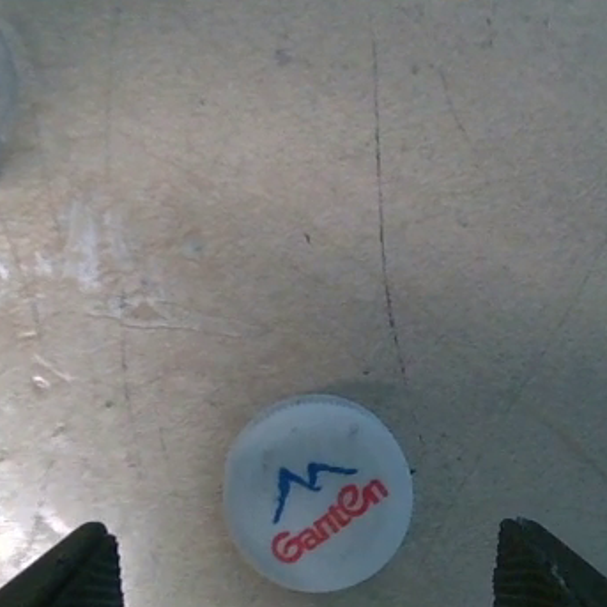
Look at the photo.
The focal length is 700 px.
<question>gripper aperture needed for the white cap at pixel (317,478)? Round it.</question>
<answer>3 cm</answer>
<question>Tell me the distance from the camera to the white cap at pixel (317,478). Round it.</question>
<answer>12 cm</answer>
